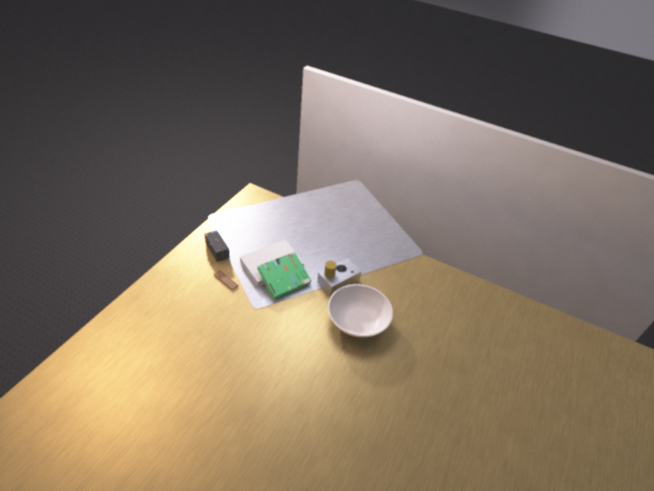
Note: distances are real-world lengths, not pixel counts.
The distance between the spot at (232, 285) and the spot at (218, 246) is 0.107 metres.
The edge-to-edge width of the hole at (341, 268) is 0.026 metres.
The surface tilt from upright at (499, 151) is 0 deg.
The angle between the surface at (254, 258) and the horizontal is 0 deg.
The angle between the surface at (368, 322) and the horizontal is 1 deg.
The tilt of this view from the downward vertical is 46 deg.
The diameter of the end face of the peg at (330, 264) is 0.026 metres.
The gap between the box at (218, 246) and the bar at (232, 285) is 0.028 metres.
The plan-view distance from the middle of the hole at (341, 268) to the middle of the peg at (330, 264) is 0.035 metres.
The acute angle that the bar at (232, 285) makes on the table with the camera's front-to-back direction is 53 deg.
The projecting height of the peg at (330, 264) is 0.032 metres.
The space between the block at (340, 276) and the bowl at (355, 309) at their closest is 0.018 metres.
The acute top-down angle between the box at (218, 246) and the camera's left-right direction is 58 deg.
